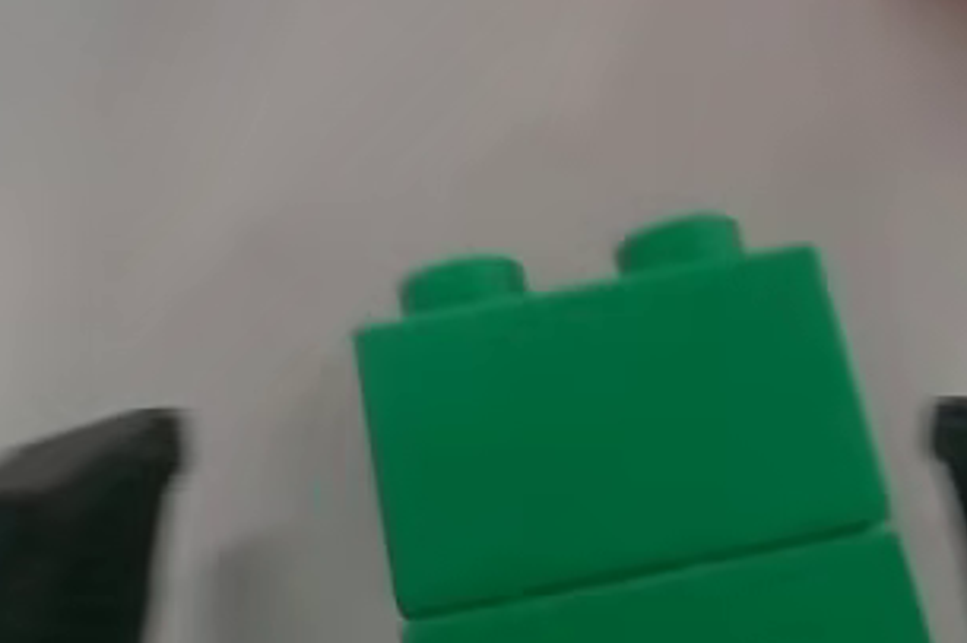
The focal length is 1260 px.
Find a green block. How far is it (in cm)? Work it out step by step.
Pixel: (654, 419)
Edges: (372, 451), (846, 360)
Apparent size = sqrt((846 - 372)^2 + (451 - 360)^2) = 483 px
True size: about 3.4 cm
Distance from the camera = focal length * true size / apparent size = 1260 * 3.4 / 483 = 8.9 cm
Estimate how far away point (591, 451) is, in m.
0.088
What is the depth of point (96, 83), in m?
0.124
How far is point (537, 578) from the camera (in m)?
0.086
